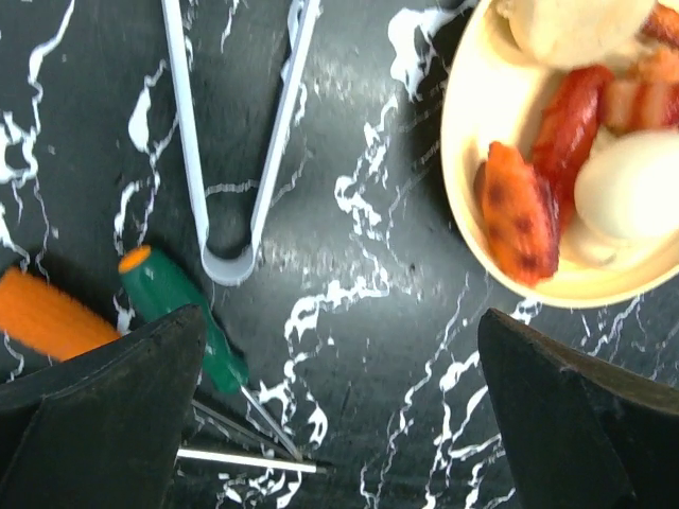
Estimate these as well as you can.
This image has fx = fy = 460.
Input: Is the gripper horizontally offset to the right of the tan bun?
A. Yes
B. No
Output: B
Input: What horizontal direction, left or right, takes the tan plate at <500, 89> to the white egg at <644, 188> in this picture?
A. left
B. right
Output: B
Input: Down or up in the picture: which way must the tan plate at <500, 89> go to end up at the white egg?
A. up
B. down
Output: B
